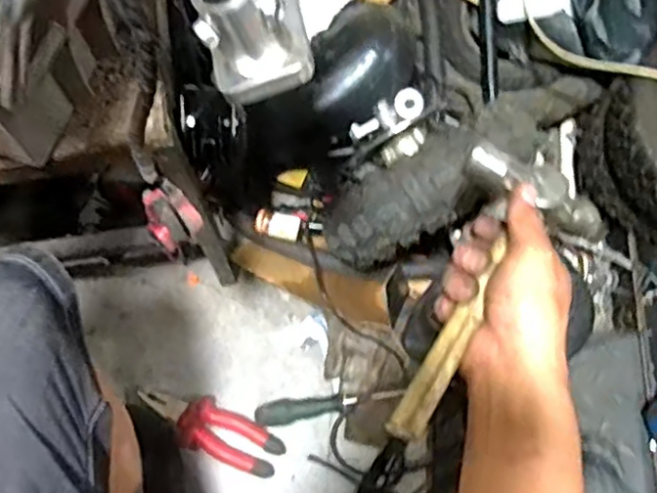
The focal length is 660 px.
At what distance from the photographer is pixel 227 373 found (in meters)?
0.876

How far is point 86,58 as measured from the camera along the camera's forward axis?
0.580 meters

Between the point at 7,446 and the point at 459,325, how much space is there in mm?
299

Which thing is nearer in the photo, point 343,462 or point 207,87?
point 207,87

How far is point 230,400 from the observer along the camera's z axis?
2.828 ft

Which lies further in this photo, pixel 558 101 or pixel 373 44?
pixel 558 101

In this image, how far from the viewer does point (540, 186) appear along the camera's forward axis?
49.2cm

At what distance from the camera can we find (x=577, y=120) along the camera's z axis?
39.75 inches

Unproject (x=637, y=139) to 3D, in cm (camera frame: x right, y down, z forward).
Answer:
(35.2, -12.2, 74.8)

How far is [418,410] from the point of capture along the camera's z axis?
1.342ft

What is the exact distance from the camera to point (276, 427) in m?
0.841

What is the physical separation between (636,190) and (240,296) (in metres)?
0.530

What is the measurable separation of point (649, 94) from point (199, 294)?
2.022ft

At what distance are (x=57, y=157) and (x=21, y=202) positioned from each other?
0.412m

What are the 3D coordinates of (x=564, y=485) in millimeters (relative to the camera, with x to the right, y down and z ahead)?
(135, 136, 374)

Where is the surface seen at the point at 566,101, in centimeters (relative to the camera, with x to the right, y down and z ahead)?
(34.7, -21.2, 95.7)

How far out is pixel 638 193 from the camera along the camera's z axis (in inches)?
30.18

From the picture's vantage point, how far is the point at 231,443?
82.3cm

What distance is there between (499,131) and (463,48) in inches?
16.67

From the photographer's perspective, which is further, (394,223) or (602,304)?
(602,304)

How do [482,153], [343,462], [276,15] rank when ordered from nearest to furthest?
[276,15]
[482,153]
[343,462]

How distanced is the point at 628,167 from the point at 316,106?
0.397 metres

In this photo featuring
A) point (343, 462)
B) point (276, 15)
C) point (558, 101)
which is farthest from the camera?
point (558, 101)
